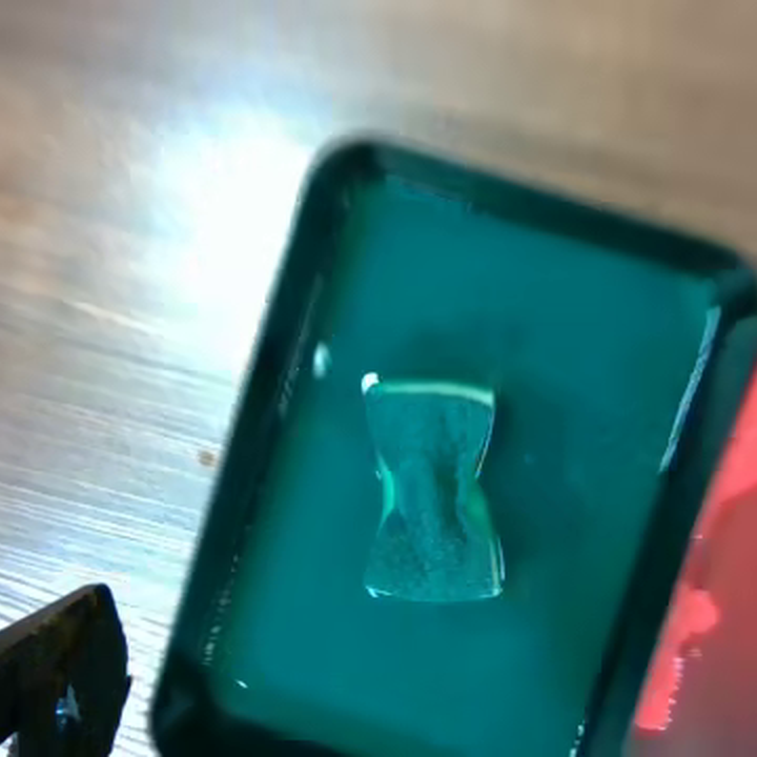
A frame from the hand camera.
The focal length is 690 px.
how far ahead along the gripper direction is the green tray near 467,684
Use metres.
0.144 metres
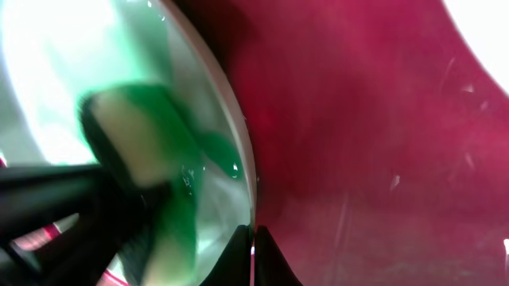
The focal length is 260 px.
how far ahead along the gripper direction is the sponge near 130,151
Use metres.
0.017 metres
